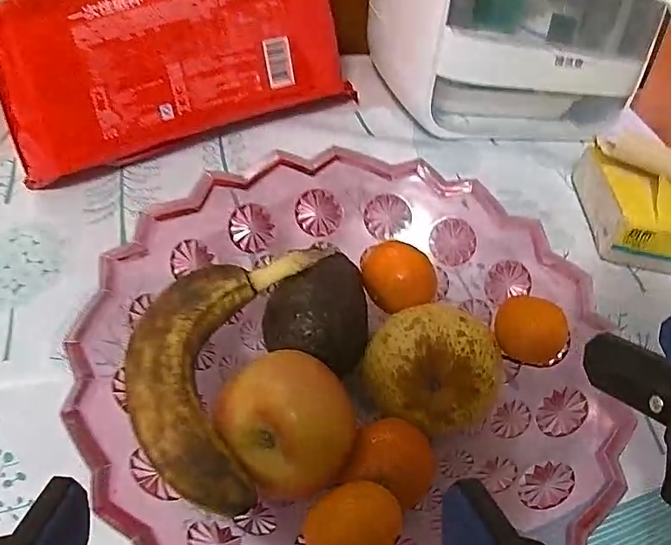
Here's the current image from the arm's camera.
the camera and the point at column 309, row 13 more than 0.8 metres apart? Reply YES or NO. NO
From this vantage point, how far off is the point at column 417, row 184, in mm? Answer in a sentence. In camera coordinates, the point at column 417, row 184 has a depth of 328 millimetres.
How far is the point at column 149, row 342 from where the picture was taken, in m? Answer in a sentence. Seen from the camera, the point at column 149, row 342 lies at a depth of 0.224 metres.
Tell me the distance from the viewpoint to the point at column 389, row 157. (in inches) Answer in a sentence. The range from the camera to the point at column 389, row 157 is 17.3 inches.
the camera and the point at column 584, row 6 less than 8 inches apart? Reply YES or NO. NO
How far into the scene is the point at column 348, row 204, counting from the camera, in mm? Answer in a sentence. The point at column 348, row 204 has a depth from the camera of 331 millimetres.
